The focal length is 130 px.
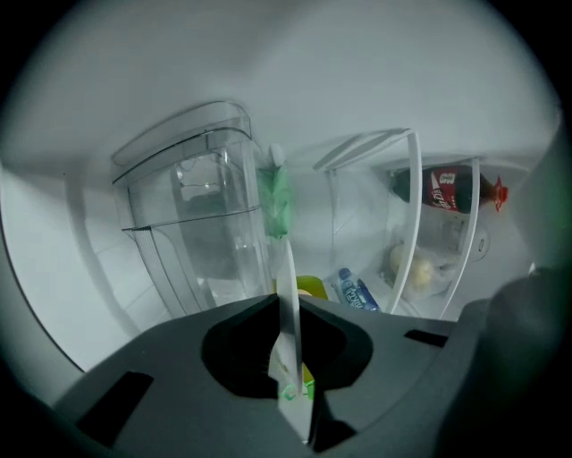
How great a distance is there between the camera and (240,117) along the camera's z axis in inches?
2.77

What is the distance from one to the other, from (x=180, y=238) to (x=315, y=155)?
0.23 meters

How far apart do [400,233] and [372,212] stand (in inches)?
5.68

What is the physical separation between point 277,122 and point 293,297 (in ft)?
0.47

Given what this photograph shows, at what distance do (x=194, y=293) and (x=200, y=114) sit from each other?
0.14 metres

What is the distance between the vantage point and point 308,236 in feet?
1.36

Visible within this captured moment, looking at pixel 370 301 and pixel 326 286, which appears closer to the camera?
pixel 370 301

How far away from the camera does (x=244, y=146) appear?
0.255 ft

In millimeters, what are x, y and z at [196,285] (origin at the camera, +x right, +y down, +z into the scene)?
(-77, 50, 100)

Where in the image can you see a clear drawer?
(192, 224)

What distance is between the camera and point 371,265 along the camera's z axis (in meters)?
0.44

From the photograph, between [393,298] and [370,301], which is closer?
[393,298]

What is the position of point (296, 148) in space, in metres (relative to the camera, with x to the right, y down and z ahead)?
(0.016, -0.117, 0.180)

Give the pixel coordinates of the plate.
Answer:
[289, 340]

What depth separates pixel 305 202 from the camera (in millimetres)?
386

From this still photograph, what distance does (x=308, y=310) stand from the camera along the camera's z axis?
0.08 meters

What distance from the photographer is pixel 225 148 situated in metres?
0.07

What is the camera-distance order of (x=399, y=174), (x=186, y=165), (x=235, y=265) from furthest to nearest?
(x=399, y=174) → (x=235, y=265) → (x=186, y=165)

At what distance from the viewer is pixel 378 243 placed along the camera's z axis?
16.52 inches
